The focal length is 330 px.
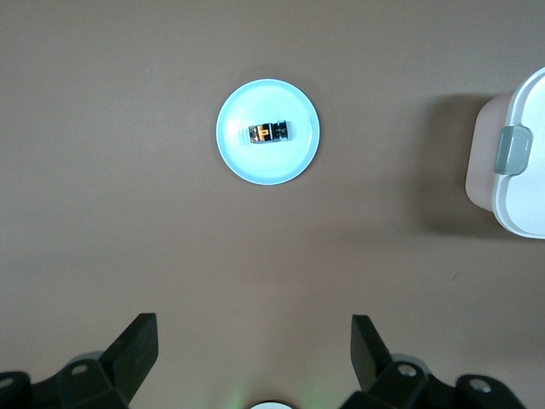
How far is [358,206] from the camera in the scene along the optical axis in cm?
62.2

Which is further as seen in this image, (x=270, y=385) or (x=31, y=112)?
(x=270, y=385)

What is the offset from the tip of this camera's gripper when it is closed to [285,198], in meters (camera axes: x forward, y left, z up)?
(0.462, -0.030, 0.081)

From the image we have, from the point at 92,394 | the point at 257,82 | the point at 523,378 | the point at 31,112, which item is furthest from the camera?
the point at 523,378

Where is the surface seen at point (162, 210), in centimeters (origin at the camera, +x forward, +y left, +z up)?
(64.1, 22.0, -0.4)

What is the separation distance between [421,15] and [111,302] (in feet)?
2.624

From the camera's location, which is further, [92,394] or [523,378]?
[523,378]

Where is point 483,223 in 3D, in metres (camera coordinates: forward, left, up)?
(0.616, -0.392, -0.029)

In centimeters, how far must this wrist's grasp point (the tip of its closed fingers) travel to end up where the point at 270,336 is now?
55.3

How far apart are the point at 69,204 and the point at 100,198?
0.214ft

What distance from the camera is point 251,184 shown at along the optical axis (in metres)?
0.625

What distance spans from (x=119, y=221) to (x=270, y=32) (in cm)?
45.5

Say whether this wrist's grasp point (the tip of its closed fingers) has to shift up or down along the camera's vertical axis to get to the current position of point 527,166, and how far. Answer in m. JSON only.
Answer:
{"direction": "up", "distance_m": 0.119}

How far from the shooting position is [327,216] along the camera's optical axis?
2.062 ft

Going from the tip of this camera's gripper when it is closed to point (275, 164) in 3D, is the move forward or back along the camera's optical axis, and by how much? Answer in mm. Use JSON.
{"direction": "forward", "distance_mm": 446}

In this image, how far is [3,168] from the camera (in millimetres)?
640

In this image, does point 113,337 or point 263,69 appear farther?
point 113,337

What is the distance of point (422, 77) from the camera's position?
1.888 ft

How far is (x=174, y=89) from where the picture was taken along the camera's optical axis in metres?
0.600

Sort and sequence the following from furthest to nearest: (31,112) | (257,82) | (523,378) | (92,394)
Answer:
(523,378) → (31,112) → (257,82) → (92,394)

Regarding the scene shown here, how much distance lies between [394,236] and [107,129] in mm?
580

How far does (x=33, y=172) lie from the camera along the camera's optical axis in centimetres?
63.9

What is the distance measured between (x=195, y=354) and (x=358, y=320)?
64.6 centimetres

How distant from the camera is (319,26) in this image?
22.41 inches

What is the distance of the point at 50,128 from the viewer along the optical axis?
622 millimetres

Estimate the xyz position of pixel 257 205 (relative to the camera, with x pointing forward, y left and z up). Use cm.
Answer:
(63.1, 3.4, 0.5)

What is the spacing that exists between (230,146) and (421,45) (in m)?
0.378
